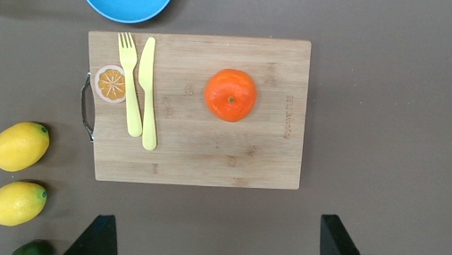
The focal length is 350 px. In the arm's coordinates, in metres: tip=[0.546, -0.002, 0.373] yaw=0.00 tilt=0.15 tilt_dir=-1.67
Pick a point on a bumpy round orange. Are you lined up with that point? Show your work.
Bumpy round orange: pixel (231, 94)
Spot straight below the gripper: (237, 83)
Gap right in the image ~ -0.008 m
Gap up in the image ~ -0.014 m
Image right, in the arm's axes = (cos(yaw), sin(yaw)) = (cos(0.00), sin(0.00)) = (1.000, 0.000)
Image up, in the arm's axes = (-sin(yaw), cos(yaw)) = (0.000, 1.000)
Move = gap right * image right + gap up * image up = -0.008 * (1.000, 0.000) + (-0.014) * (0.000, 1.000) = (-0.008, -0.014) m
New position = tip + move = (0.546, -0.002) + (-0.008, -0.014) = (0.538, -0.016) m
Distance to move = sqrt((-0.008)**2 + (-0.014)**2) = 0.016 m
Lined up (within 0.02 m)? 0.016 < 0.02, so yes
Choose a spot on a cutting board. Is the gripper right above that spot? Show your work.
Cutting board: pixel (204, 150)
Spot straight below the gripper: (237, 83)
Gap right in the image ~ -0.056 m
Gap up in the image ~ -0.119 m
Image right, in the arm's axes = (cos(yaw), sin(yaw)) = (cos(0.00), sin(0.00)) = (1.000, 0.000)
Image up, in the arm's axes = (-sin(yaw), cos(yaw)) = (0.000, 1.000)
Move = gap right * image right + gap up * image up = -0.056 * (1.000, 0.000) + (-0.119) * (0.000, 1.000) = (-0.056, -0.119) m
New position = tip + move = (0.546, -0.002) + (-0.056, -0.119) = (0.490, -0.121) m
Distance to move = sqrt((-0.056)**2 + (-0.119)**2) = 0.132 m
Lined up (within 0.02 m)? 0.132 >= 0.02, so no
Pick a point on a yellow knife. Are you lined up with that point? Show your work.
Yellow knife: pixel (147, 55)
Spot straight below the gripper: (237, 83)
Gap right in the image ~ -0.134 m
Gap up in the image ~ 0.032 m
Image right, in the arm's axes = (cos(yaw), sin(yaw)) = (cos(0.00), sin(0.00)) = (1.000, 0.000)
Image up, in the arm's axes = (-sin(yaw), cos(yaw)) = (0.000, 1.000)
Move = gap right * image right + gap up * image up = -0.134 * (1.000, 0.000) + 0.032 * (0.000, 1.000) = (-0.134, 0.032) m
New position = tip + move = (0.546, -0.002) + (-0.134, 0.032) = (0.412, 0.030) m
Distance to move = sqrt((-0.134)**2 + 0.032**2) = 0.138 m
Lined up (within 0.02 m)? 0.138 >= 0.02, so no
